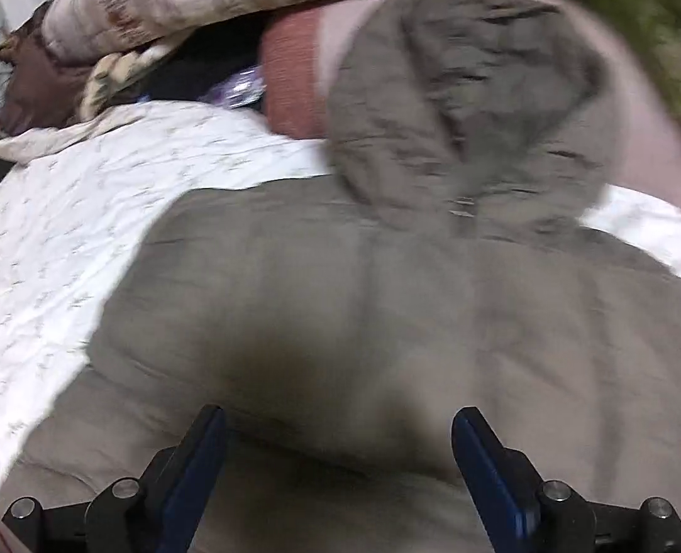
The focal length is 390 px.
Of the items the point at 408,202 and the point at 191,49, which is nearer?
the point at 408,202

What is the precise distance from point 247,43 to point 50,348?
0.493m

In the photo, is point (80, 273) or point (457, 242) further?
point (80, 273)

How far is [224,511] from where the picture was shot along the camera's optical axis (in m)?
0.171

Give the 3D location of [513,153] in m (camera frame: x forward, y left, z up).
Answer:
(0.318, -0.158, 0.116)

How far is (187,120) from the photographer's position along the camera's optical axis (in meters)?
0.483

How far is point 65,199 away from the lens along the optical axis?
1.403 ft

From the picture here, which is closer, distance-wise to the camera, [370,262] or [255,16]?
[370,262]

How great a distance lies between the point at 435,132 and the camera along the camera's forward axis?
314 mm

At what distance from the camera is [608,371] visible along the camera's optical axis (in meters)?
0.166

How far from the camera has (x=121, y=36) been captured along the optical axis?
44.7cm

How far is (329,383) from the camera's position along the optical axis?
17.8cm

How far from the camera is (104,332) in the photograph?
0.229m

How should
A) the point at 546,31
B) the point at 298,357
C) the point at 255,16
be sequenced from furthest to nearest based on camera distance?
the point at 255,16
the point at 546,31
the point at 298,357

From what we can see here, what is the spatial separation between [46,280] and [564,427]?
0.473 m

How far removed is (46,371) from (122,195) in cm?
23.3

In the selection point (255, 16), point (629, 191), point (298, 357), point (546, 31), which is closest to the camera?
point (298, 357)

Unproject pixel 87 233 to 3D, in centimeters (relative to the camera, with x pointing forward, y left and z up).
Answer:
(37.6, 29.1, 5.6)

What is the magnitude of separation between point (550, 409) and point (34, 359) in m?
0.401

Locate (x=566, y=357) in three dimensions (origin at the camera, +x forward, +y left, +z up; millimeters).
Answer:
(175, -119, -40)

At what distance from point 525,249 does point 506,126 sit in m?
0.177

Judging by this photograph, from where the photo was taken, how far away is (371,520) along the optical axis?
169mm

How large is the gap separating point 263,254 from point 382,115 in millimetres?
167
